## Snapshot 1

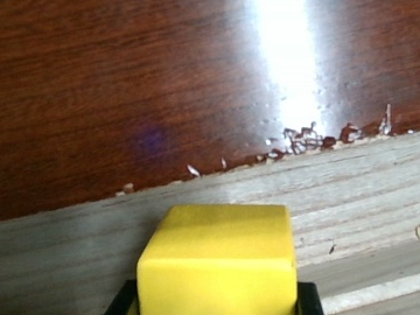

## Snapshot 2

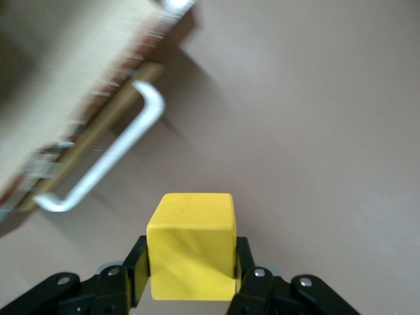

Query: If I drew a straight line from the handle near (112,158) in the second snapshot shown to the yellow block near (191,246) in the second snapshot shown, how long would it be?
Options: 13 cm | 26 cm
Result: 13 cm
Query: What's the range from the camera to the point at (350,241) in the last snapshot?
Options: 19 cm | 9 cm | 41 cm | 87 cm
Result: 41 cm
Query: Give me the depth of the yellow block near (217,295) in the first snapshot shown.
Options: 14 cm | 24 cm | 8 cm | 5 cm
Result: 14 cm
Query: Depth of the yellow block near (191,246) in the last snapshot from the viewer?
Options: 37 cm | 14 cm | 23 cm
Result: 14 cm
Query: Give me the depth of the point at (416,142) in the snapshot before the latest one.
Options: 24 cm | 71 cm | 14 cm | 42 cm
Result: 24 cm
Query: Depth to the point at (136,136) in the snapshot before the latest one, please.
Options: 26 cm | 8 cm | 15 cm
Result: 15 cm
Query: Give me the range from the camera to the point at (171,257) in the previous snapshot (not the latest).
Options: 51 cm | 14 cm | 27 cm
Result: 14 cm
